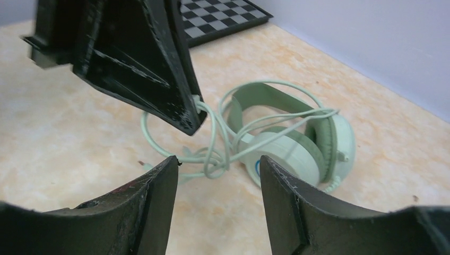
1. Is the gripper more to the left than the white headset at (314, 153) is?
Yes
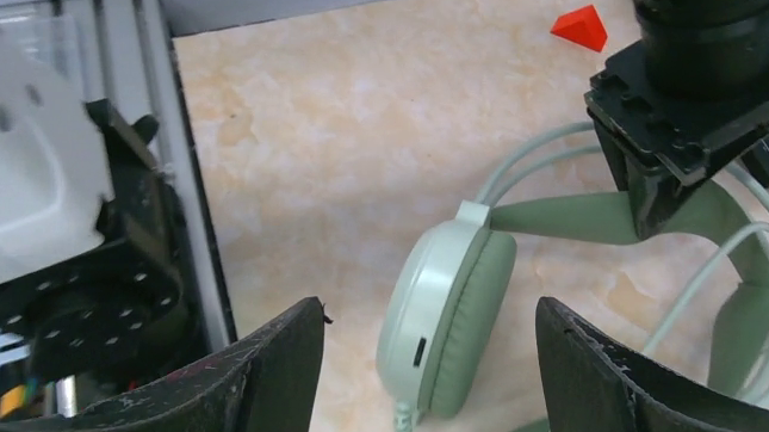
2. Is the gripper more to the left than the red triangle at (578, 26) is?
Yes
